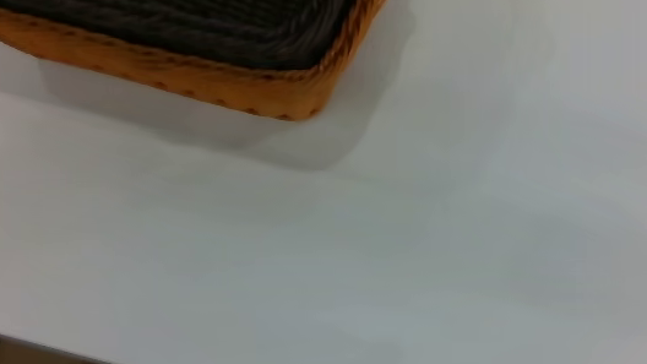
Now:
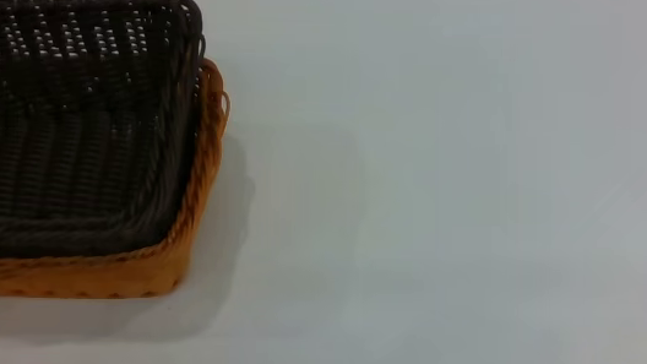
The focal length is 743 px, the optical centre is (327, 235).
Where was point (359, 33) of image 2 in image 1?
out of view
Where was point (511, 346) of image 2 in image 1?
out of view
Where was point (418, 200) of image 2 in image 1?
[593, 79]
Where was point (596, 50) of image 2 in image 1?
out of view
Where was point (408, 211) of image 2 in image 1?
[579, 89]
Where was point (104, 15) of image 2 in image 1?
out of view
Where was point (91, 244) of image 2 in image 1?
[243, 54]
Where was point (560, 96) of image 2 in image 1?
out of view
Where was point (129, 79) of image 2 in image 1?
out of view
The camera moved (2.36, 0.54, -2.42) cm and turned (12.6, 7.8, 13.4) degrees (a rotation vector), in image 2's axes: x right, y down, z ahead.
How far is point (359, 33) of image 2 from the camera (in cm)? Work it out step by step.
Match in image 1: out of view, so can't triangulate
Depth ~ 66.9 cm
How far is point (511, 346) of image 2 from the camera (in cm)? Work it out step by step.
Match in image 1: out of view, so can't triangulate
Depth ~ 50.6 cm
